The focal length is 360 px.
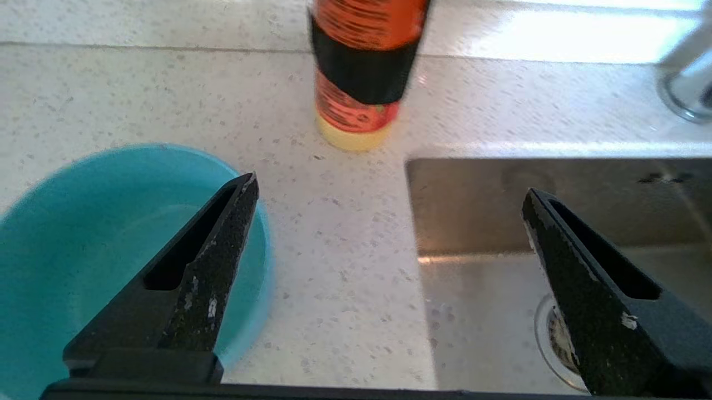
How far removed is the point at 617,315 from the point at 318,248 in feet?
0.527

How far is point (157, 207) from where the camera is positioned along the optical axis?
20.5cm

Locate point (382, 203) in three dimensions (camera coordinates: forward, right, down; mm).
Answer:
(234, 17, 0)

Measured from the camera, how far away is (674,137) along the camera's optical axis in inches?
11.35

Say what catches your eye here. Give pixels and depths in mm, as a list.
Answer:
- teal bowl (84,233): 181 mm

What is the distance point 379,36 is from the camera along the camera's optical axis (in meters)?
0.162

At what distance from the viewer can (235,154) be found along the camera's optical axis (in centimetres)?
24.1

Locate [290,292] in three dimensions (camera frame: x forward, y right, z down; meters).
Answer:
(0.201, -0.036, 0.049)

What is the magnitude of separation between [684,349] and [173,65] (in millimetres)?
311

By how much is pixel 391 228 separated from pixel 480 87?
0.491 ft

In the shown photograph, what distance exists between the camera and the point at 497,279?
418 millimetres

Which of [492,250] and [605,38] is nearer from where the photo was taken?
[605,38]

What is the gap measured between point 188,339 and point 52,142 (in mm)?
232

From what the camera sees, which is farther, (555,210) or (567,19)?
(567,19)

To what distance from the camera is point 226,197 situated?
0.351 feet

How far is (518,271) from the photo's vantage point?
0.421 meters

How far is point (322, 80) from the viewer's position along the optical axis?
0.201 m

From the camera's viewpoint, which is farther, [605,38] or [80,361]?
[605,38]
